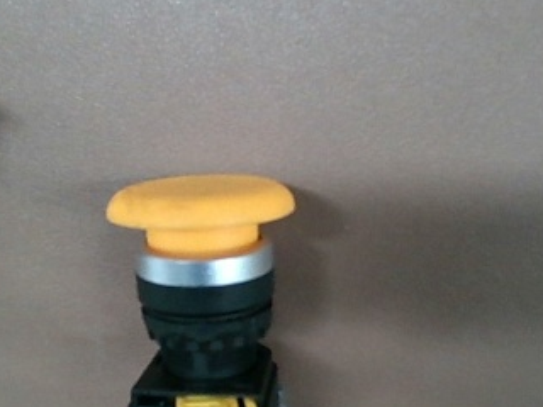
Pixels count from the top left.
* **distance from camera to the orange-yellow-capped button seen at 197,343:** 0.13 m.
* **far object the point at 27,275 vs the point at 189,246:** The point at 27,275.
* **the point at 255,116 z-depth:** 0.15 m.
